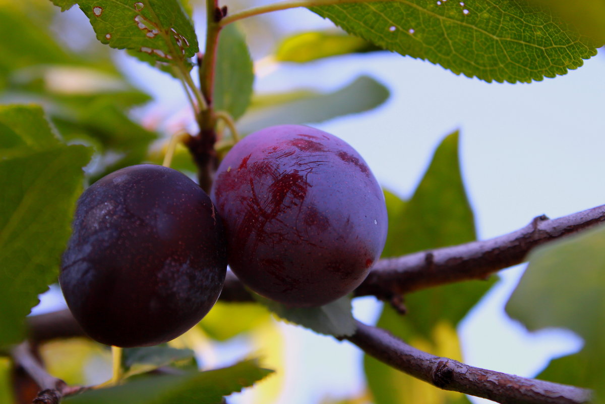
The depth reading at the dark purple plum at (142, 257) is 0.17 meters.
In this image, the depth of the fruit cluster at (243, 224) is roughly 0.18 meters.
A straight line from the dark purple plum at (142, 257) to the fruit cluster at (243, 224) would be 0.02 meters long.
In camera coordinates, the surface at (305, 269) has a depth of 0.18 meters.
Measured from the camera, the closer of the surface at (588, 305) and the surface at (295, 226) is the surface at (588, 305).
